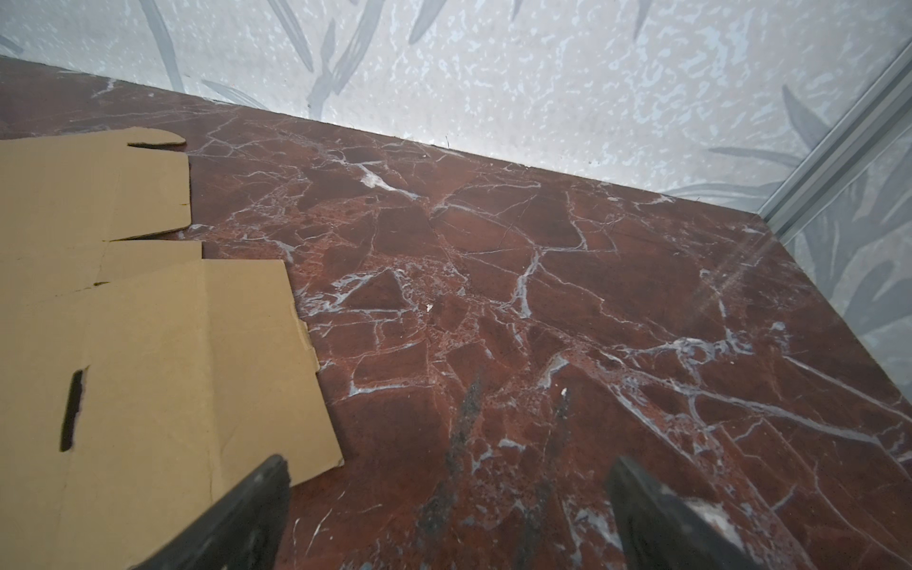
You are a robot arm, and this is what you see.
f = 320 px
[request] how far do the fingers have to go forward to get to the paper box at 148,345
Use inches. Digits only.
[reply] 3.6
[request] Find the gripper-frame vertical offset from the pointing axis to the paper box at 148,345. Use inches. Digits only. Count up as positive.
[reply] -1.0
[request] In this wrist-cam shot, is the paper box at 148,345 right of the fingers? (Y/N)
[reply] N
